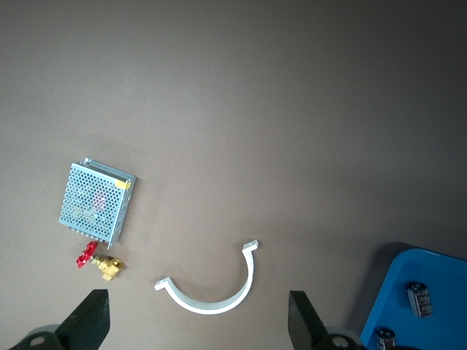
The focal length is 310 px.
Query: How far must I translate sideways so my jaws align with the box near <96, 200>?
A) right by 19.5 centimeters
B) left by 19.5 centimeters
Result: B
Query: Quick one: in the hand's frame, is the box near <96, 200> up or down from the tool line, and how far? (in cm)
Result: Up by 1.8 centimeters.
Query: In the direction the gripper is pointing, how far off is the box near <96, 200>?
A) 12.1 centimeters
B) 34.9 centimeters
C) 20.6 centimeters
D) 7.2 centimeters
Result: B
